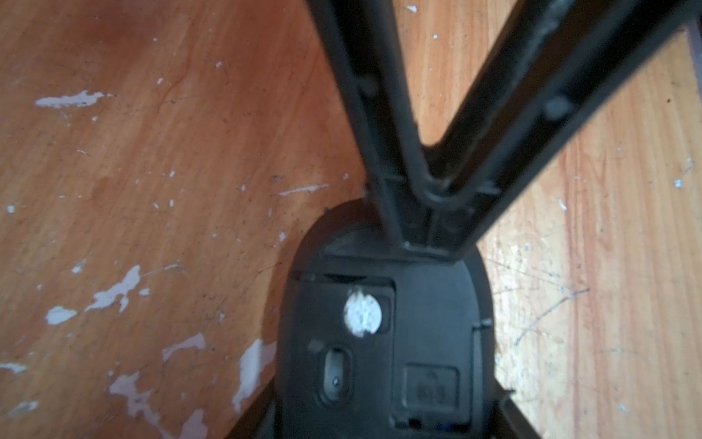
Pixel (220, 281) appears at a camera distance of 112 millimeters.
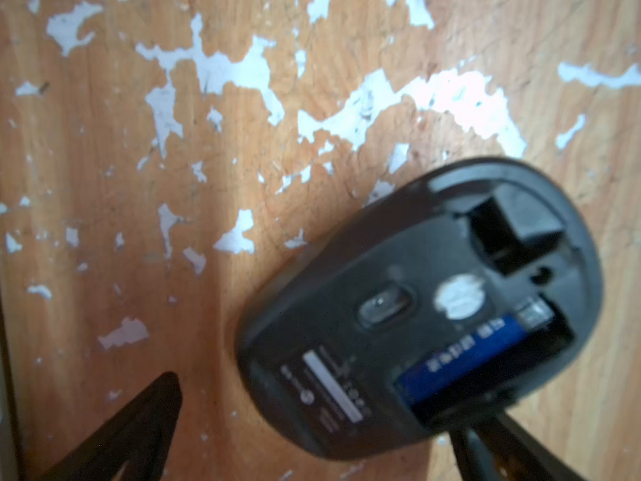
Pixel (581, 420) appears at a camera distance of 103 millimeters.
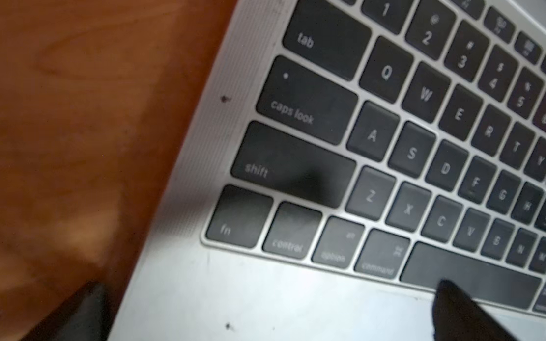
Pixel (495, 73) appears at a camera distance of 123 millimeters.
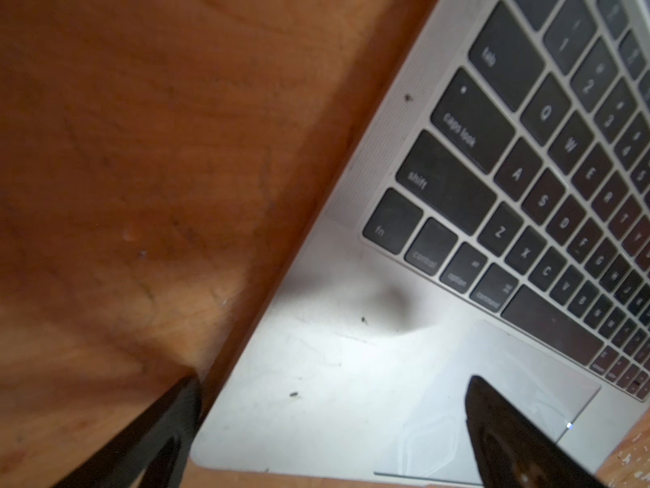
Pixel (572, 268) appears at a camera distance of 127 millimeters.
